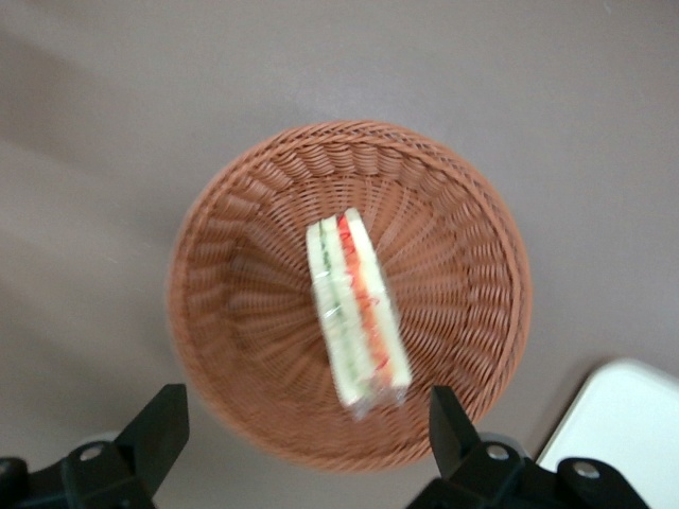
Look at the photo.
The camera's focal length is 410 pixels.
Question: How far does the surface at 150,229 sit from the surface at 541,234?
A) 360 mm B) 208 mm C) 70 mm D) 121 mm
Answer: A

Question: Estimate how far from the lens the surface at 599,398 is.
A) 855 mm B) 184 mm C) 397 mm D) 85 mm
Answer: C

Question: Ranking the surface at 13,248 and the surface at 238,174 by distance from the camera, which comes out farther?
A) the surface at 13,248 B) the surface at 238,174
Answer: A

